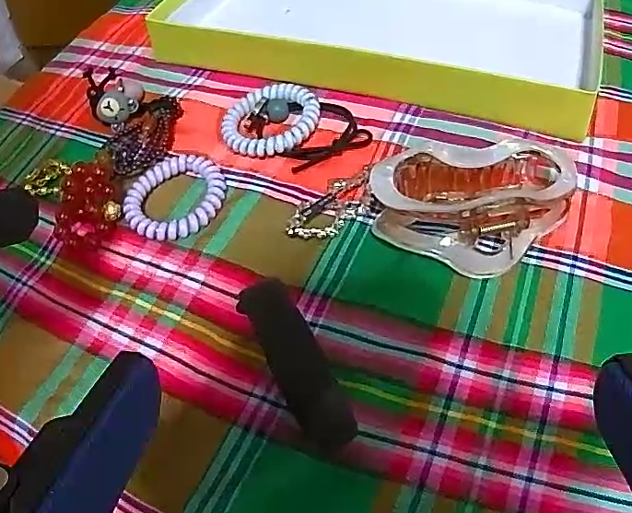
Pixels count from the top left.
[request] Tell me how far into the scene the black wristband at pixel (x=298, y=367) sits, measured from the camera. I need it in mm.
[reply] 165 millimeters
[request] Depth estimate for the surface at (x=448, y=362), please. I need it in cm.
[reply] 21.4 centimeters
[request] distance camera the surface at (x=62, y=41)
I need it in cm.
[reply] 118.5 centimeters
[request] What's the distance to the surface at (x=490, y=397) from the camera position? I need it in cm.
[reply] 20.3 centimeters
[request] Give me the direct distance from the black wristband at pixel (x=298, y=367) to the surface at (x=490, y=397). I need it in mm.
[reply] 82 millimeters
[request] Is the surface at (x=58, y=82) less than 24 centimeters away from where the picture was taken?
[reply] No
